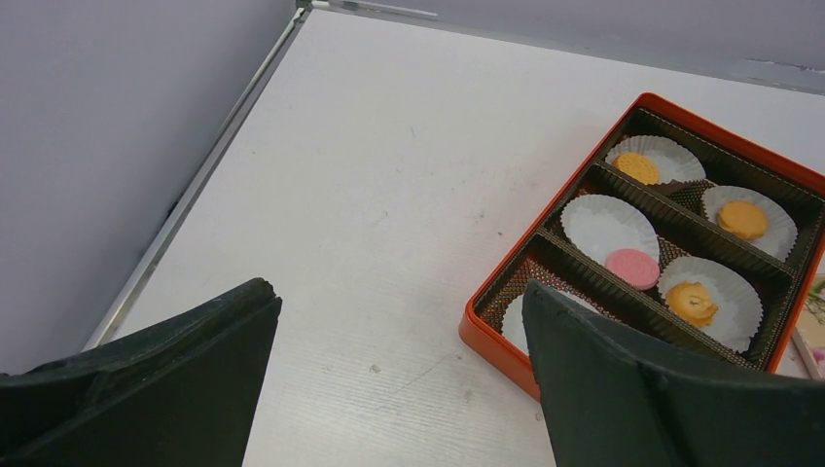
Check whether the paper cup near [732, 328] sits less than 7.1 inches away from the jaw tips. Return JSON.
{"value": false}

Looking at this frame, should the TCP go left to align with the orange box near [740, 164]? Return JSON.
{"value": false}

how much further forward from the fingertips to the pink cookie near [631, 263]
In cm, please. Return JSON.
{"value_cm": 14.7}

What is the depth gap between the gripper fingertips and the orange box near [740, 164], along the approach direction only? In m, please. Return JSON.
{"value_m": 0.242}

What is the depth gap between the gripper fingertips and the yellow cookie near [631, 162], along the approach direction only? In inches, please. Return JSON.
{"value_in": 10.3}

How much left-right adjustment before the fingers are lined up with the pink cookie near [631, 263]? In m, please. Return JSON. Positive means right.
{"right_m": 0.207}

